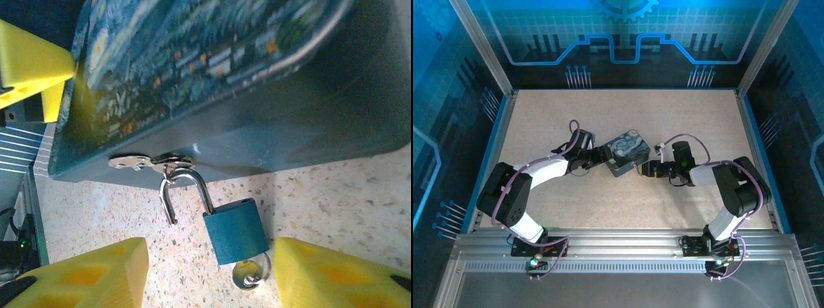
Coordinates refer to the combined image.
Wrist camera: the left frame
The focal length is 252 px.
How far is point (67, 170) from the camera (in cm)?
12.4
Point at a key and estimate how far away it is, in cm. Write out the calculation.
Position in the image: (250, 275)
Edges: (233, 279), (269, 267)
Size in pixels = sqrt((269 - 233)^2 + (279 - 267)^2) = 38 px
Actual size: about 1.8 cm
Distance = focal length * actual size / size in pixels = 252 * 1.8 / 38 = 11.9 cm
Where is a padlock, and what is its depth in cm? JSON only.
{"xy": [236, 231], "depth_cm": 10.8}
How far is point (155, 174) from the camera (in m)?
0.135
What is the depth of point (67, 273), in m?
0.069
